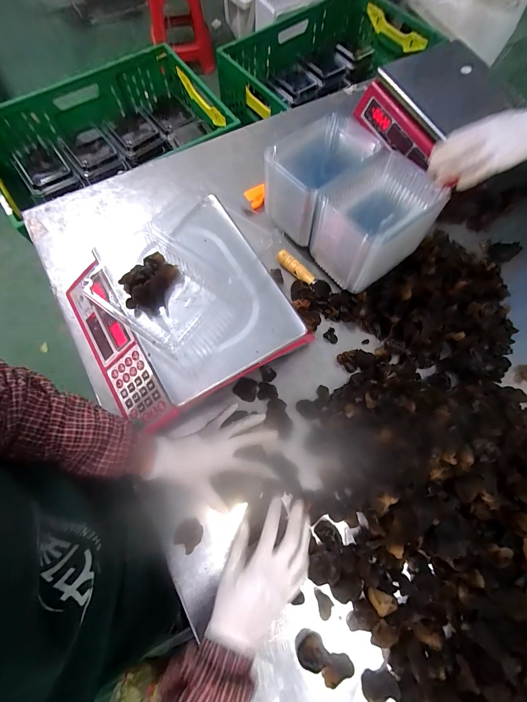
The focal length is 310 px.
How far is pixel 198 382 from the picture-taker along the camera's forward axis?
42.9cm

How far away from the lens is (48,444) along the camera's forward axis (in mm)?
344

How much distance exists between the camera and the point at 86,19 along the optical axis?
4.840 feet

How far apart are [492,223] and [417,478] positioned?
0.55 m

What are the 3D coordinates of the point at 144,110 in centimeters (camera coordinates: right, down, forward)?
(-33.6, -68.1, 86.5)

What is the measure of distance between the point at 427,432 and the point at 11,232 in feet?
6.41

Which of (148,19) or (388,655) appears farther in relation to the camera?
(148,19)

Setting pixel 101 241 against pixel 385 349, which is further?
pixel 101 241

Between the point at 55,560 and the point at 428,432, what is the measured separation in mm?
475

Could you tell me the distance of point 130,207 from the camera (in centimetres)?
64.3

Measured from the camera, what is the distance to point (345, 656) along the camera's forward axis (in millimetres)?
413

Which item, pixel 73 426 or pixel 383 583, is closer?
pixel 73 426

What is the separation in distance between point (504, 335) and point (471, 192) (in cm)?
35.2

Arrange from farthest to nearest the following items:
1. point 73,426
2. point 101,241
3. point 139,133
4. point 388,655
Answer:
point 139,133, point 101,241, point 388,655, point 73,426

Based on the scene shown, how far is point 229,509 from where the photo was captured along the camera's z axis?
1.512 ft

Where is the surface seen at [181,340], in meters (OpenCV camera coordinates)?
(-0.120, -0.015, 0.447)

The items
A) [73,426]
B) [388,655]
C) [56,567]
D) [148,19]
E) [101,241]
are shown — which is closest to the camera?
[56,567]

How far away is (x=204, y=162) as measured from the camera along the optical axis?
26.86 inches

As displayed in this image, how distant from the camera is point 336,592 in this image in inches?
17.11

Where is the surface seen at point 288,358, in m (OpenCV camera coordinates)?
(0.044, 0.014, 0.553)

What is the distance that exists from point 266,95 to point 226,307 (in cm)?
83.5

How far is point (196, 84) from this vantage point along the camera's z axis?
0.88 m

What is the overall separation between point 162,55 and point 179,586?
118.4 cm
